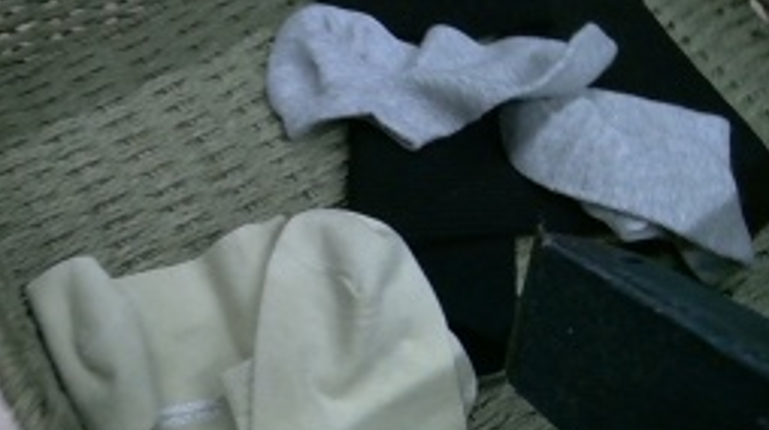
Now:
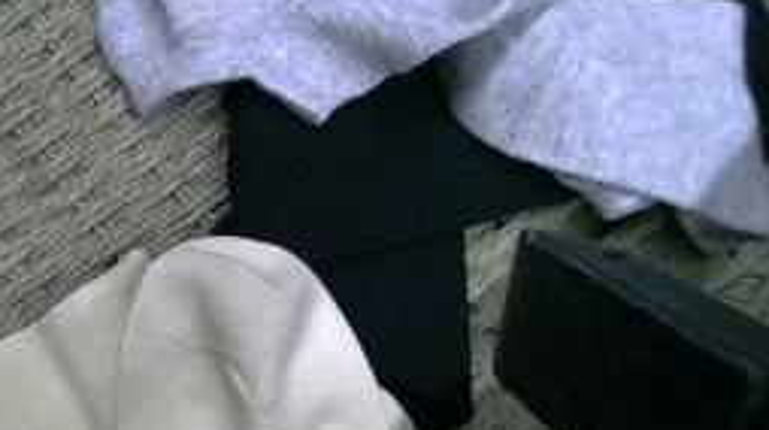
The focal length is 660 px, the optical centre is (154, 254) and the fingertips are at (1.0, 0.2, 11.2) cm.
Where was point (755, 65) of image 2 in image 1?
[739, 160]
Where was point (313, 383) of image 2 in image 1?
[400, 304]
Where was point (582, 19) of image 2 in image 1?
[606, 111]
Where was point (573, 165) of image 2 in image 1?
[596, 196]
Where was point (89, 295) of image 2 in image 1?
[246, 232]
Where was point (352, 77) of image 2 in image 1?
[440, 123]
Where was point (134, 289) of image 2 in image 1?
[279, 231]
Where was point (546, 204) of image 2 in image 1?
[576, 227]
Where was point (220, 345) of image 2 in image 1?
[338, 266]
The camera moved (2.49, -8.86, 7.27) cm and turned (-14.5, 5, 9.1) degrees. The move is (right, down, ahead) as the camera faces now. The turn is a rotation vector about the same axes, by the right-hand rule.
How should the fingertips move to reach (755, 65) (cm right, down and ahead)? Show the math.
Same point in image 1: (739, 160)
Lens distortion: small
With the camera's turn undone = (739, 160) rotated by (14.5, -5, -9.1) degrees = (653, -98)
Parallax in y = -98 - 65 = -163 px
Pixels from centre = -98 - 254 = -352 px
Depth = (focal length * move down - pixels from centre * move ahead) / parallax = (660 * (-8.86) - (-352) * 7.27) / (-163) = (-5847.6 - (-2559.04)) / (-163) = -3288.56 / (-163) = 20.2 cm
Right of the camera ~ 18.6 cm
Down from the camera ~ -5.9 cm
Offset = (right, down, depth) - fingertips = (18.6, -5.9, 20.2) - (1.0, 0.2, 11.2) = (17.6, -6.1, 9.0) cm
Between the fingers? no
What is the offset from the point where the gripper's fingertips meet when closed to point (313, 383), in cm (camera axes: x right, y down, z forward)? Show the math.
Same point in image 1: (400, 304)
Lens distortion: small
With the camera's turn undone = (400, 304) rotated by (14.5, -5, -9.1) degrees = (332, 102)
Parallax in y = 102 - 383 = -281 px
Pixels from centre = 102 - 254 = -152 px
Depth = (focal length * move down - pixels from centre * move ahead) / parallax = (660 * (-8.86) - (-152) * 7.27) / (-281) = (-5847.6 - (-1105.04)) / (-281) = -4742.56 / (-281) = 16.9 cm
Right of the camera = (x - centre x) * depth / focal length = (313 - 154) * 16.9 / 660 = 4.1 cm
Down from the camera = (y - centre y) * depth / focal length = (383 - 254) * 16.9 / 660 = 3.3 cm
Offset = (right, down, depth) - fingertips = (4.1, 3.3, 16.9) - (1.0, 0.2, 11.2) = (3.1, 3.1, 5.7) cm
Between the fingers? no
